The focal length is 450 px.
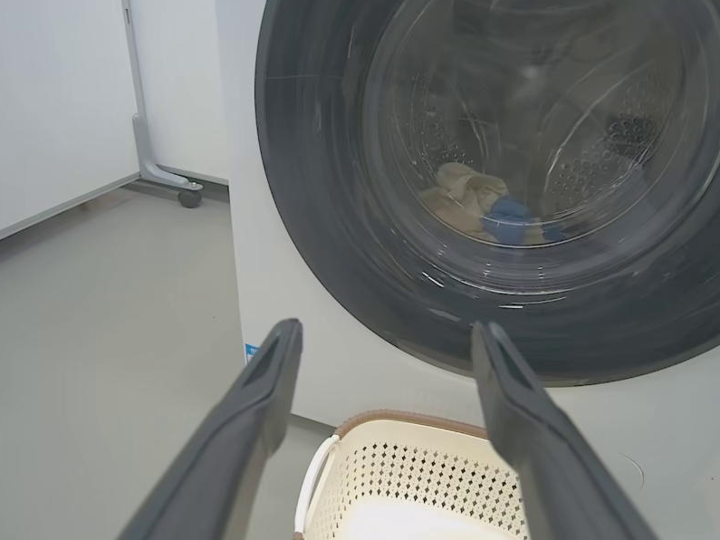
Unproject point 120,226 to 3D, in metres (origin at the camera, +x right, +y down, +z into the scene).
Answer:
(-0.615, -0.110, 1.167)

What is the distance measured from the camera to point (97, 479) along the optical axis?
59.2cm

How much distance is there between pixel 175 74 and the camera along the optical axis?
1.138m

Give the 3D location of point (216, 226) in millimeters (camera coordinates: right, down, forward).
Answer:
(-382, -114, 1210)

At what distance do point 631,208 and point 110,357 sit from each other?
812 millimetres

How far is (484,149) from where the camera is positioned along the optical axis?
1.496 feet

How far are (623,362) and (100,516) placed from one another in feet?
2.044

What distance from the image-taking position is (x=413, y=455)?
1.782 feet

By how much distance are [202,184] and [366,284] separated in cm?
100.8

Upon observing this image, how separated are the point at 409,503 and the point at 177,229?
90.9 cm

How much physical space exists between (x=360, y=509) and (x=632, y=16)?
59.3 cm

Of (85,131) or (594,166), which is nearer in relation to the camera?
(594,166)

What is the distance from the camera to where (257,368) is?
0.090 meters

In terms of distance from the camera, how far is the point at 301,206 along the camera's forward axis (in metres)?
0.436

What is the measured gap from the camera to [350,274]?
0.461 metres

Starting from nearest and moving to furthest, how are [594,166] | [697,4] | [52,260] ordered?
[697,4], [594,166], [52,260]

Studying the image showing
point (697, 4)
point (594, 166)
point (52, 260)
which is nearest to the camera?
point (697, 4)

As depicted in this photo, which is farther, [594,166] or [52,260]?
[52,260]

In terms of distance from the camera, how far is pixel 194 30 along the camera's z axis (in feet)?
3.439

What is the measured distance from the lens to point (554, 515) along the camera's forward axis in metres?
0.061

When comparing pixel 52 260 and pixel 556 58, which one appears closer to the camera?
pixel 556 58

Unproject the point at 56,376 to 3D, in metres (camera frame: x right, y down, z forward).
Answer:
(-0.495, 0.175, 0.737)

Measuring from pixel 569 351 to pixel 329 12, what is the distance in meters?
0.368
